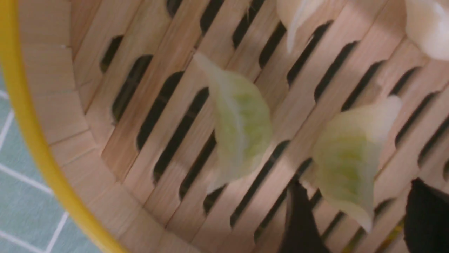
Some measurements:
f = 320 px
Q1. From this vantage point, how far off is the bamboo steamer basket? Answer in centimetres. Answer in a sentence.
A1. Seen from the camera, the bamboo steamer basket lies at a depth of 13.8 centimetres.

